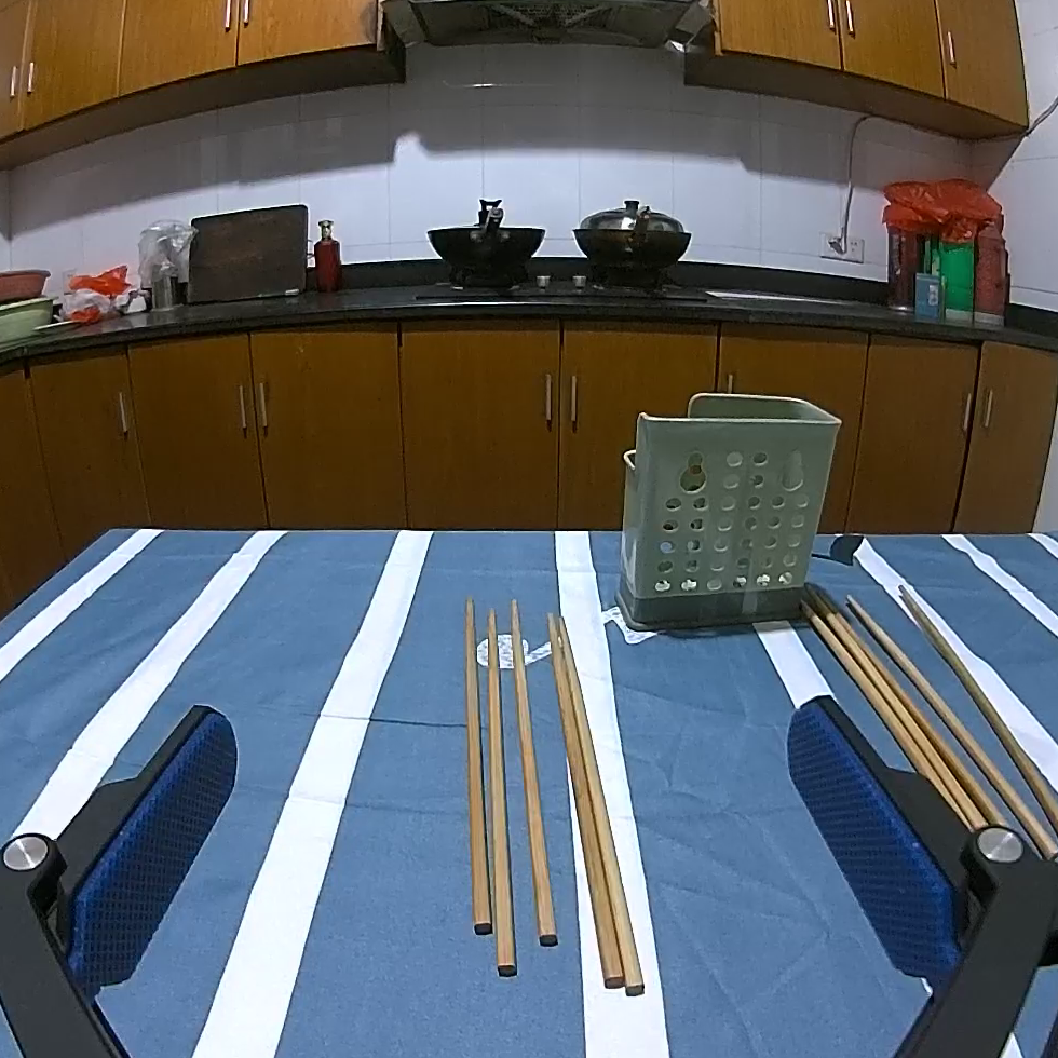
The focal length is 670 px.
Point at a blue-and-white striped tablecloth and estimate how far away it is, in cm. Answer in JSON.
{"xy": [257, 680], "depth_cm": 37.2}
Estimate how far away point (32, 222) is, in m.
1.910
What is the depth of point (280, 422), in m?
1.605
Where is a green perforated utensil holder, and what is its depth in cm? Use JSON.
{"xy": [721, 518], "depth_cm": 40.8}
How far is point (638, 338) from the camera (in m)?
1.527
